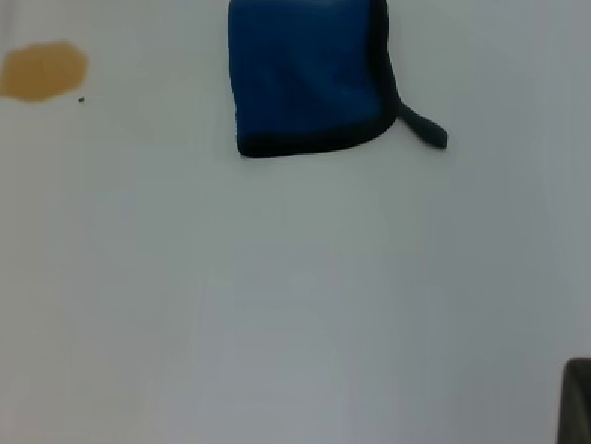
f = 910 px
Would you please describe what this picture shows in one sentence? A blue fabric item with black edging lies on a pale, plain surface, with a brownish patch at the upper left and a dark object at the lower right edge.
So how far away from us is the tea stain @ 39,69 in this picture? Approx. 24.0 inches
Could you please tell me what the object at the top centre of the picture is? It looks like a dark blue cloth item with a black border and a small black tab or loop.
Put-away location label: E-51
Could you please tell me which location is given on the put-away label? The put-away location is E-51.
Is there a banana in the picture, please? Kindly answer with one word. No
